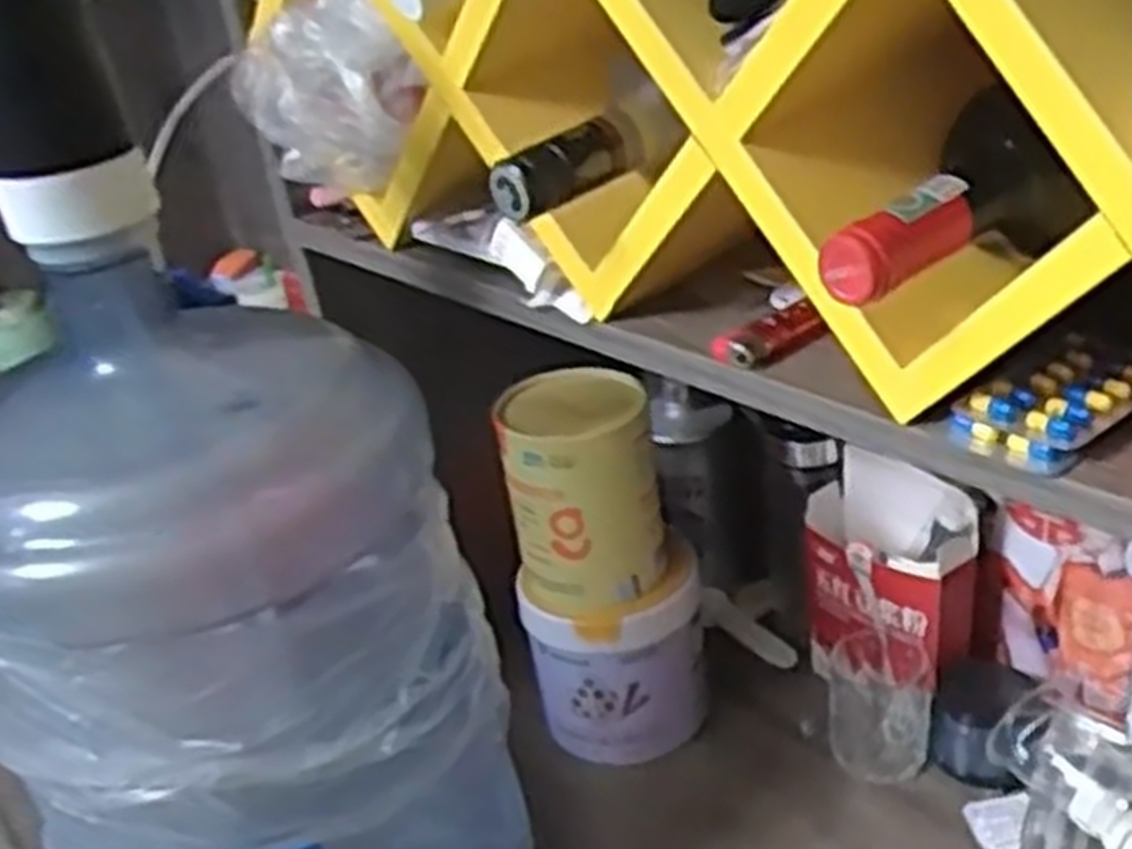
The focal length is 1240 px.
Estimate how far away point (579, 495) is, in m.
0.784
